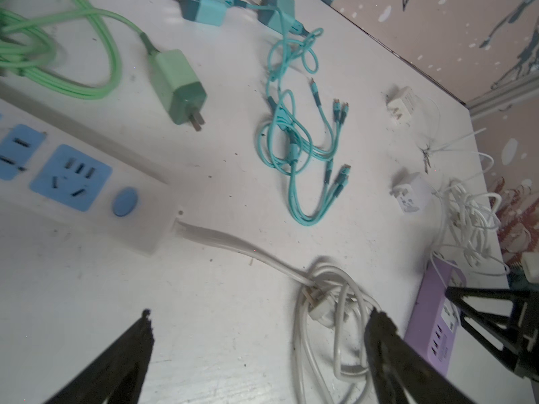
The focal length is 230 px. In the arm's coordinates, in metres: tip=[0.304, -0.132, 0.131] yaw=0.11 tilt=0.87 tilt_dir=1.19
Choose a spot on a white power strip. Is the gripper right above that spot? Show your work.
White power strip: pixel (138, 229)
Where the gripper would land: (186, 297)
Offset right in the picture ≈ -0.045 m
Offset up in the picture ≈ 0.048 m
Picture right, in the arm's axes = (cos(yaw), sin(yaw)) = (cos(0.11), sin(0.11)) = (0.994, 0.110)
Picture up, in the arm's axes = (-sin(yaw), cos(yaw)) = (-0.110, 0.994)
Move = offset right × picture right + offset up × picture up = -0.045 × (0.994, 0.110) + 0.048 × (-0.110, 0.994) = (-0.050, 0.043) m
Target = tip + move = (0.304, -0.132) + (-0.050, 0.043) = (0.254, -0.089) m
Distance to move = √((-0.050)² + 0.043²) = 0.066 m
Lined up (within 0.02 m)? 0.066 ≥ 0.02, so no
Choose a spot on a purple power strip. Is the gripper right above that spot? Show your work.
Purple power strip: pixel (430, 334)
Where the gripper would land: (186, 297)
Offset right in the picture ≈ 0.315 m
Offset up in the picture ≈ -0.061 m
Picture right, in the arm's axes = (cos(yaw), sin(yaw)) = (cos(0.11), sin(0.11)) = (0.994, 0.110)
Picture up, in the arm's axes = (-sin(yaw), cos(yaw)) = (-0.110, 0.994)
Move = offset right × picture right + offset up × picture up = 0.315 × (0.994, 0.110) + (-0.061) × (-0.110, 0.994) = (0.320, -0.026) m
Target = tip + move = (0.304, -0.132) + (0.320, -0.026) = (0.624, -0.158) m
Distance to move = √(0.320² + (-0.026)²) = 0.321 m
Lined up (within 0.02 m)? 0.321 ≥ 0.02, so no
